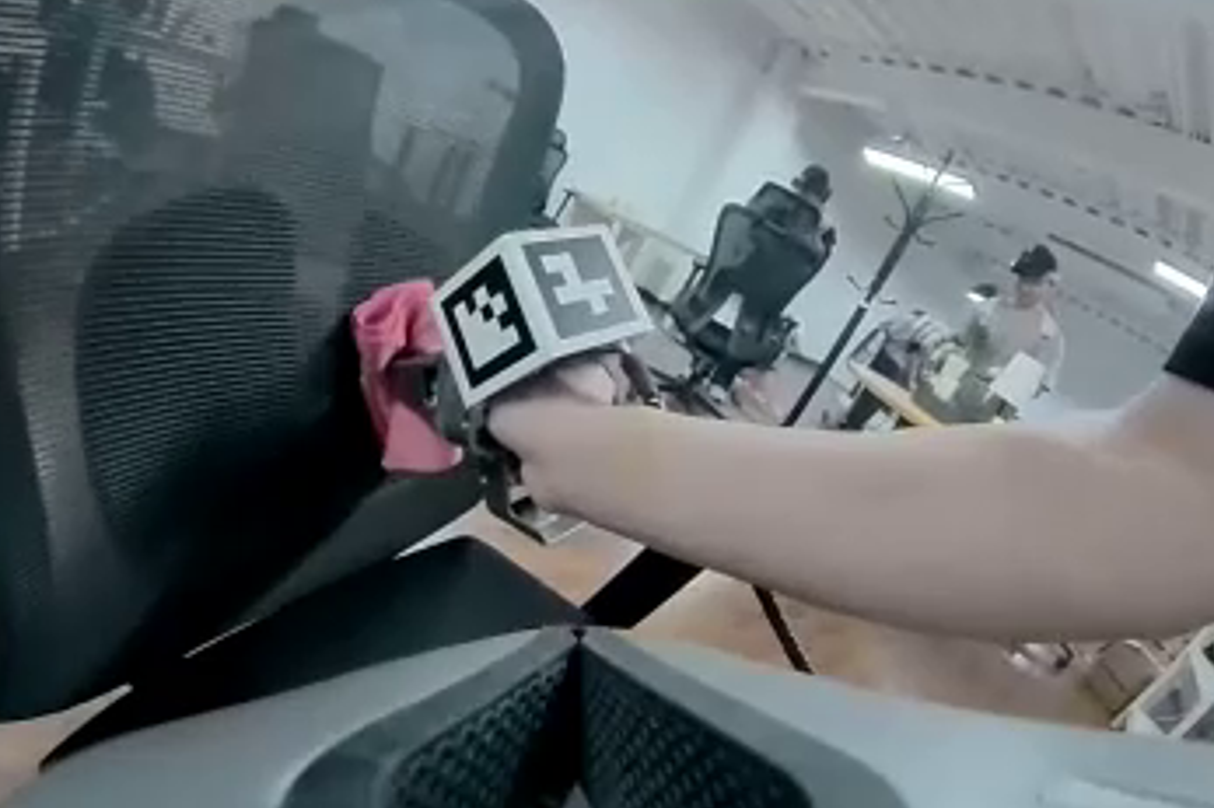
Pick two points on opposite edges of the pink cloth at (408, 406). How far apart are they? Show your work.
Physical size ≈ 13.0 cm
Edge pixels: (389, 289), (419, 472)
Size in the image = √((419 - 389)² + (472 - 289)²) = 185 px
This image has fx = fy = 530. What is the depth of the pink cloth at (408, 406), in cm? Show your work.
Distance = focal length × physical size / size in the image = 530 × 13.0 / 185 = 37.2 cm
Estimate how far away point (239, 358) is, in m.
0.272
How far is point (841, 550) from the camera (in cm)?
18.9
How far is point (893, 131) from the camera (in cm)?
397.2
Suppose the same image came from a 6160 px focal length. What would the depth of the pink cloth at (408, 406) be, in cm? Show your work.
Distance = focal length × physical size / size in the image = 6160 × 13.0 / 185 = 432.9 cm
